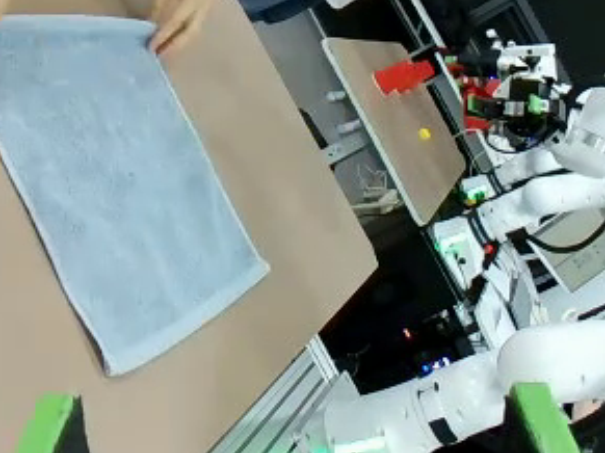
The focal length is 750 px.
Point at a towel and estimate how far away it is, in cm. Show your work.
Pixel: (146, 244)
Opposite edges: (39, 18), (191, 332)
Apparent span = √((191 - 39)² + (332 - 18)²) = 349 px
Real span ≈ 33.9 cm
Depth = focal length · real span / apparent span = 750 · 33.9 / 349 = 72.9 cm
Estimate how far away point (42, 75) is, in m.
0.666
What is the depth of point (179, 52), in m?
0.947
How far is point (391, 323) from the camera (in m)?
2.334
